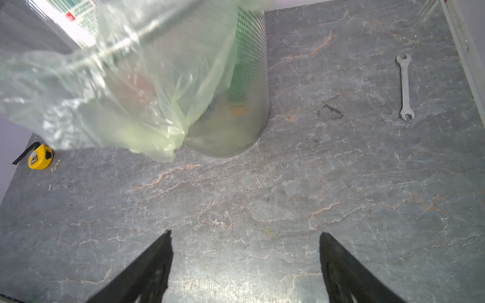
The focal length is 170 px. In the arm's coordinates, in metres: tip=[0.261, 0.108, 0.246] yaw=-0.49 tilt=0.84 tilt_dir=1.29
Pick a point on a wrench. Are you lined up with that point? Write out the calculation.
Wrench: pixel (406, 112)
Where the gripper would land, going straight down: (273, 221)
Offset right in the picture: about 0.252 m
Offset up in the picture: about 0.173 m
Picture right, in the arm's axes = (cos(yaw), sin(yaw)) = (cos(-0.49), sin(-0.49)) = (0.882, -0.471)
Picture up, in the arm's axes = (-sin(yaw), cos(yaw)) = (0.471, 0.882)
Move = offset right * picture right + offset up * picture up = 0.252 * (0.882, -0.471) + 0.173 * (0.471, 0.882) = (0.304, 0.034) m
New position = tip + move = (0.261, 0.108) + (0.304, 0.034) = (0.565, 0.142) m
Length of the move = sqrt(0.304^2 + 0.034^2) = 0.306 m
Lined up (within 0.02 m)? 0.306 >= 0.02, so no
